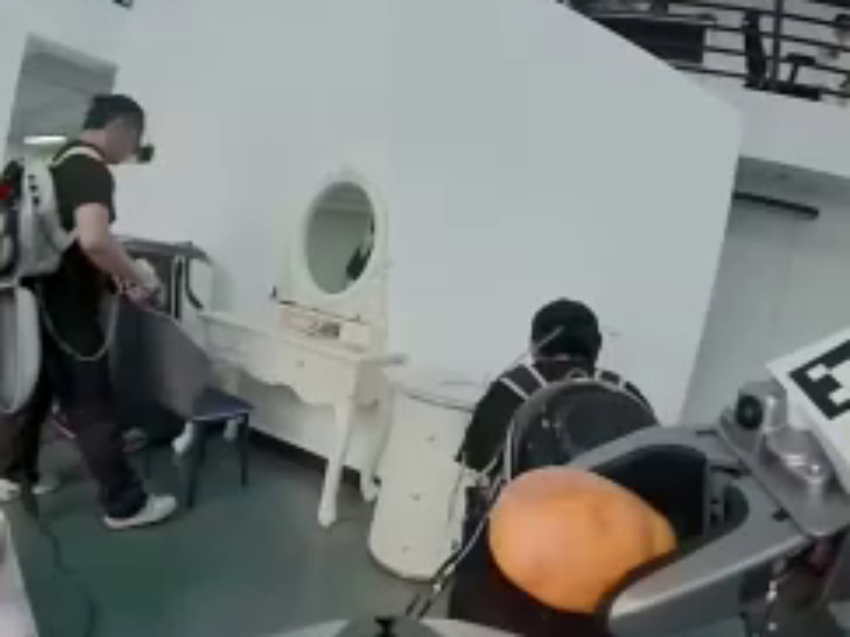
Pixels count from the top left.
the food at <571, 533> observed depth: 20 centimeters.
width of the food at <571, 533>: 6 centimeters.
